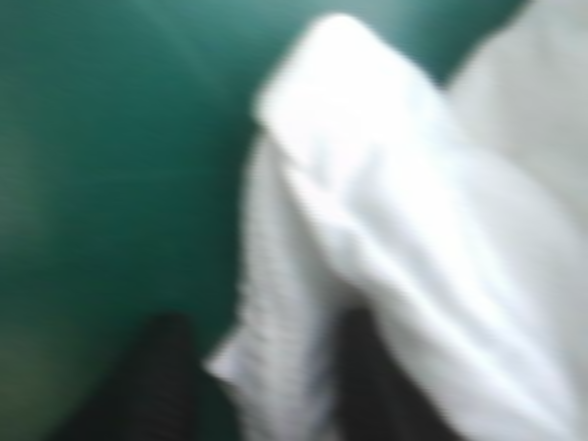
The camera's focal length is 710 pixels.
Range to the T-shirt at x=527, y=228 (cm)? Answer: approximately 9.0 centimeters
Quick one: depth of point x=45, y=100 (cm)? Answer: approximately 10.5 centimeters
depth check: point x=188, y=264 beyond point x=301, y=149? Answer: yep
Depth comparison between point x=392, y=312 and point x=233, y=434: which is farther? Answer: point x=233, y=434
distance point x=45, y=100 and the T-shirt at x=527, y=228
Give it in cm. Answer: approximately 7.1 centimeters
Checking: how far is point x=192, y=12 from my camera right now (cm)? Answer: approximately 10.3 centimeters
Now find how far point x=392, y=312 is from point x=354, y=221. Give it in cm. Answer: approximately 1.2 centimeters
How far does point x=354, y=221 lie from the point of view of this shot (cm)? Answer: approximately 8.7 centimeters
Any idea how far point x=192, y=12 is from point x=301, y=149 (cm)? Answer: approximately 3.2 centimeters
